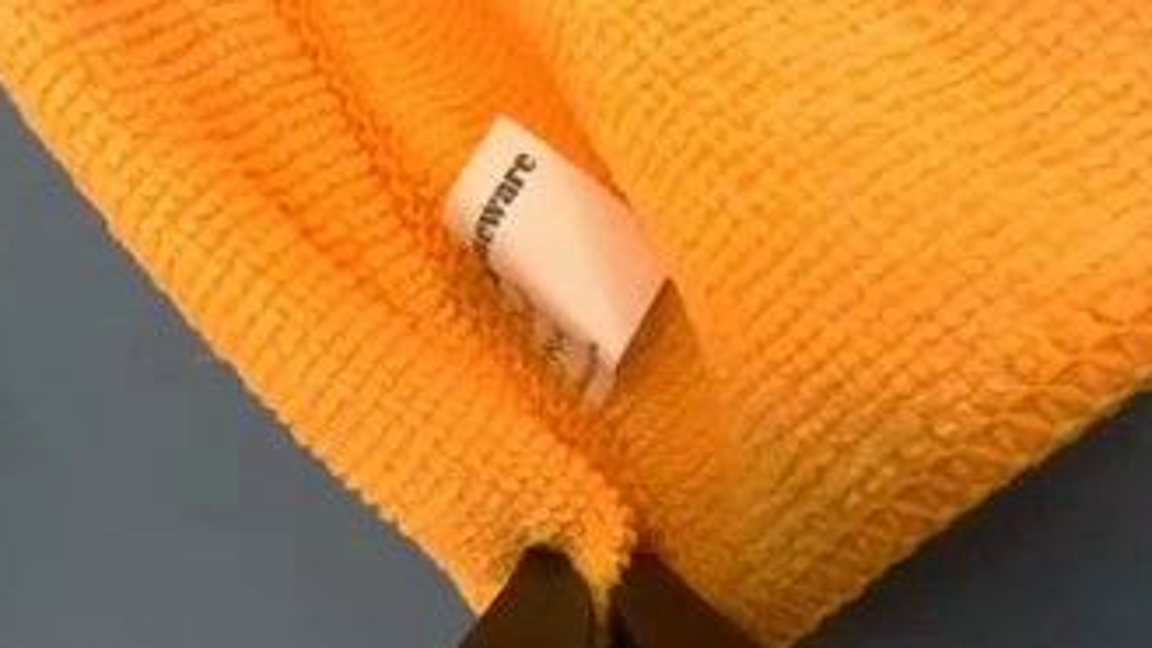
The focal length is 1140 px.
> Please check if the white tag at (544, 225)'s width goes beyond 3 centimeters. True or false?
false
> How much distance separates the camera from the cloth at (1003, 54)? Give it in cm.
9.5 centimeters
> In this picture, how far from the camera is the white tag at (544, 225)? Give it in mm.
114 millimeters
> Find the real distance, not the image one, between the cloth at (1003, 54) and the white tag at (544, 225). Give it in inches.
1.7 inches
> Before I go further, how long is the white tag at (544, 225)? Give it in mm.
26 millimeters
